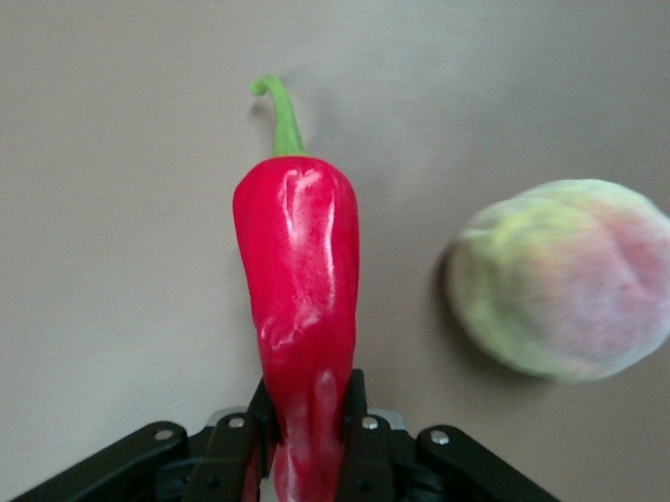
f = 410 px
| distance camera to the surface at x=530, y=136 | 19 centimetres |
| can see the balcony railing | False |
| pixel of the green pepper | No green pepper in this image |
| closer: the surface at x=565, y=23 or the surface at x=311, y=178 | The surface at x=311, y=178 |
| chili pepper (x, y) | x=298, y=314 |
